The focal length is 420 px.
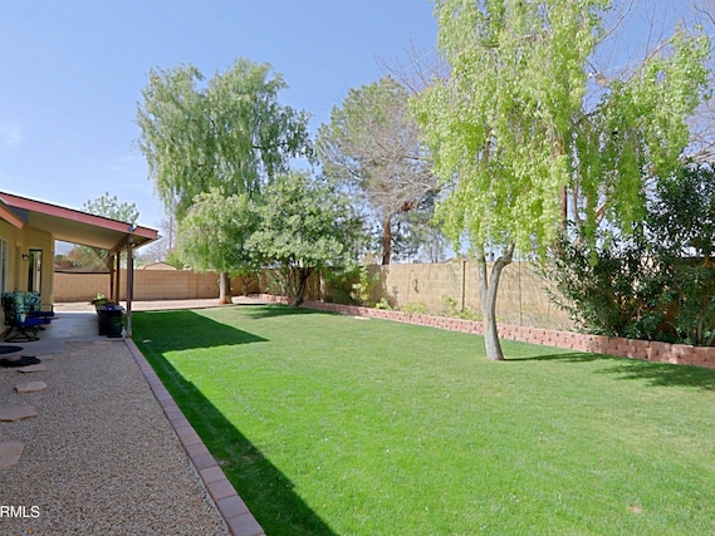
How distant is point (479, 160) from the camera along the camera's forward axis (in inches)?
272

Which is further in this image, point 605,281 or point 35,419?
point 605,281

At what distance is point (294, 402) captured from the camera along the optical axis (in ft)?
17.1

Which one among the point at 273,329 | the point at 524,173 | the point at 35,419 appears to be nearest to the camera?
the point at 35,419

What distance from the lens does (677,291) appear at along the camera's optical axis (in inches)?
314

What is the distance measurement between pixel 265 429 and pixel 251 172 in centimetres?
1924

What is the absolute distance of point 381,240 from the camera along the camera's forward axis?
2025 centimetres

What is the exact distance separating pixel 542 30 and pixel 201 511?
7.50 m

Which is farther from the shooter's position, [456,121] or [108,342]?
[108,342]

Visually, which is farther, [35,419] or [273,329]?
[273,329]

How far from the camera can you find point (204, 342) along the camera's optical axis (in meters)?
9.74

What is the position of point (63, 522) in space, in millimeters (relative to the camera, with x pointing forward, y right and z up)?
(2716, -1922, -1667)

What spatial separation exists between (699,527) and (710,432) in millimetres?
2259

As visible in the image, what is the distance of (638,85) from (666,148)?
40.7 inches

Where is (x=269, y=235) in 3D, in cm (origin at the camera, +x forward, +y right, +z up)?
(1612, -340, 126)

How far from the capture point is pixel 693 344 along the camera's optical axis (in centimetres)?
803

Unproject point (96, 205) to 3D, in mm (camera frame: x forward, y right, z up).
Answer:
(30156, -18954, 4552)

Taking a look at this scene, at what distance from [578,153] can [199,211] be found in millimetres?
14786

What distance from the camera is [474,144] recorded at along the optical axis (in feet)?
22.2

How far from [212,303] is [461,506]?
69.0 ft

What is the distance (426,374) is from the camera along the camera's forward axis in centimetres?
683

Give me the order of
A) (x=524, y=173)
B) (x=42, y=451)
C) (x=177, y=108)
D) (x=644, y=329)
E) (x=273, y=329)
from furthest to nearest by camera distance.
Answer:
(x=177, y=108) → (x=273, y=329) → (x=644, y=329) → (x=524, y=173) → (x=42, y=451)

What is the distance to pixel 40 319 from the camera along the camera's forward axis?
9.63m
